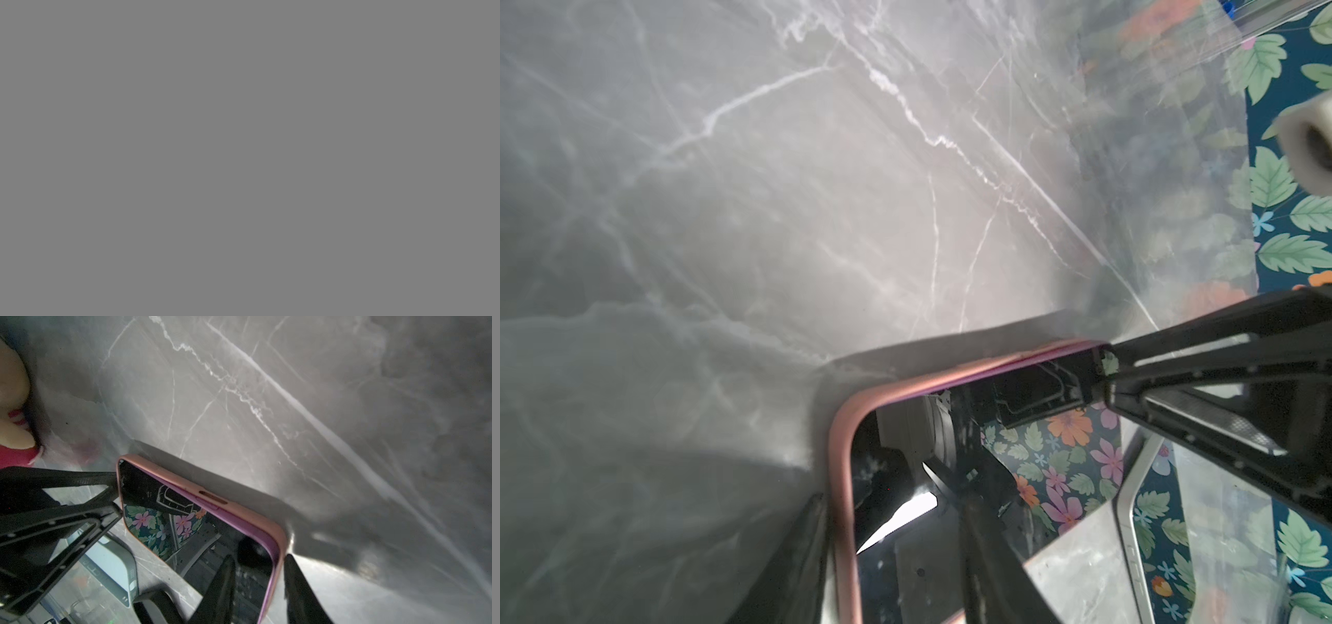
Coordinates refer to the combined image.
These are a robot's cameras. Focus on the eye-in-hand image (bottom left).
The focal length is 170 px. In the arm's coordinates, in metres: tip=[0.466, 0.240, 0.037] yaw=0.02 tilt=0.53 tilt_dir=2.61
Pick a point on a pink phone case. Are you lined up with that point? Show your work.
Pink phone case: at (202, 497)
Where the gripper would land: (266, 544)
Gap right in the image ≈ -0.038 m
Gap up in the image ≈ 0.028 m
Image right, in the arm's axes = (cos(yaw), sin(yaw)) = (cos(0.02), sin(0.02)) = (1.000, 0.020)
Image up, in the arm's axes = (-sin(yaw), cos(yaw)) = (-0.020, 1.000)
Move = gap right * image right + gap up * image up = -0.038 * (1.000, 0.020) + 0.028 * (-0.020, 1.000) = (-0.039, 0.027) m
Target = tip + move = (0.466, 0.240) + (-0.039, 0.027) = (0.427, 0.267) m
Length of the move = sqrt((-0.039)^2 + 0.027^2) = 0.047 m
Lined up (within 0.02 m)? 0.047 >= 0.02, so no
